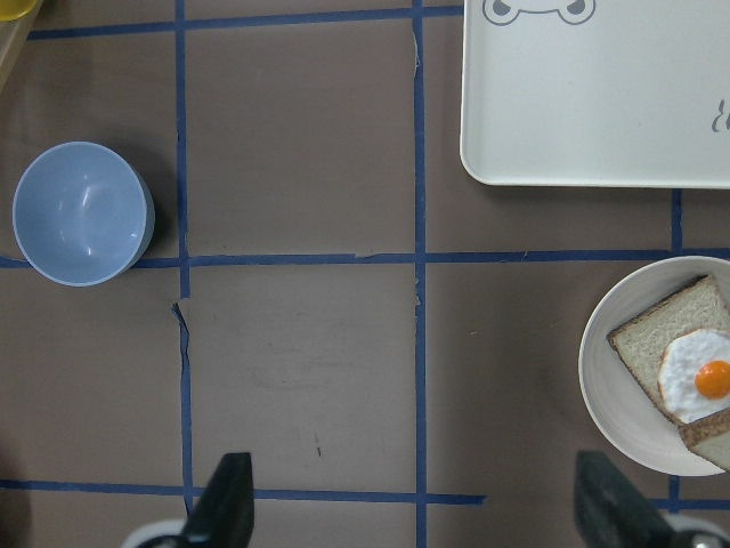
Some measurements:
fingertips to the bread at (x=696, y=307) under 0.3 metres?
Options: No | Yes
No
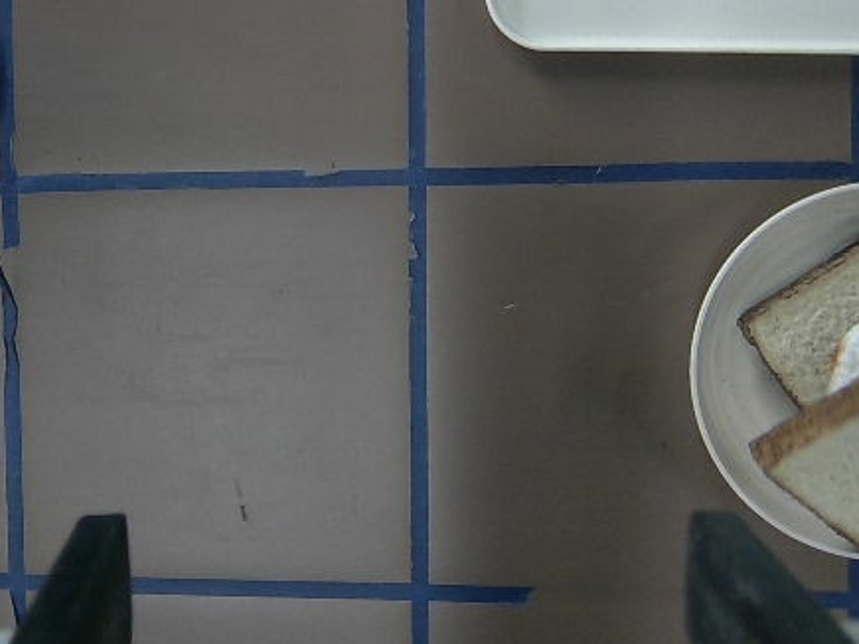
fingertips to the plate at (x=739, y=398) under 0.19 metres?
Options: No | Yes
No
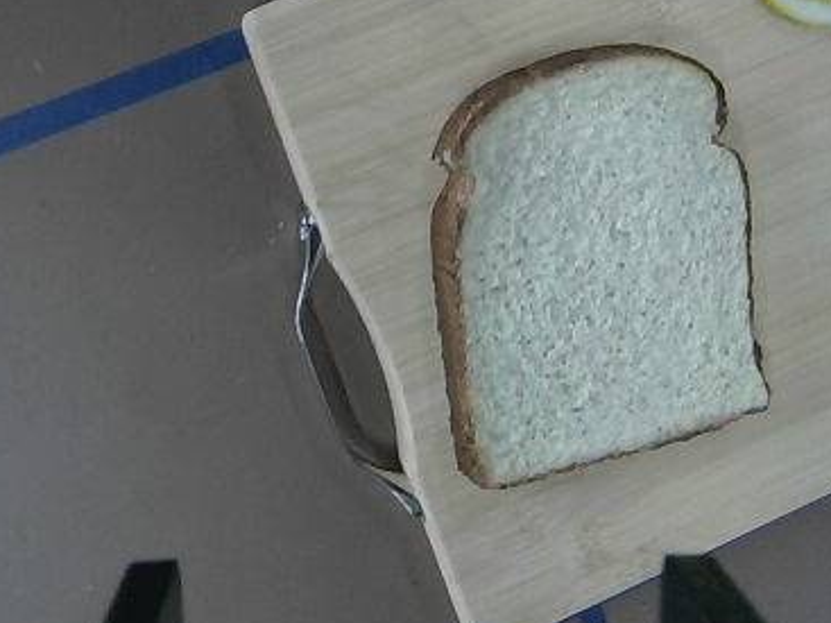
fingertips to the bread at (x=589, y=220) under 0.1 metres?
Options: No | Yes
No
